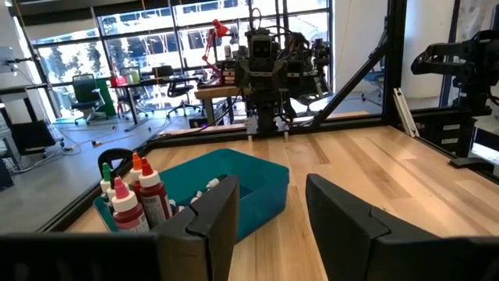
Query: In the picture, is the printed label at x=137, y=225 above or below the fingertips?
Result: Below
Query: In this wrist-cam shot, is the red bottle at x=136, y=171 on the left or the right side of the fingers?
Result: Left
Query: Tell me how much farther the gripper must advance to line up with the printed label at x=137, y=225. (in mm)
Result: 162 millimeters
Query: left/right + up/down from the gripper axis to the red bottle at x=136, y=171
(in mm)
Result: Left 183 millimeters, then down 113 millimeters
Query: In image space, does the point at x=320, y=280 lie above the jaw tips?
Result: No
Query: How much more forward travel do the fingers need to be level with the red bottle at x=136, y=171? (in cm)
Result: 24.3 centimeters
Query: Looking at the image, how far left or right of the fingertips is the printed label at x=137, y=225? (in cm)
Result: Left 15.2 centimeters
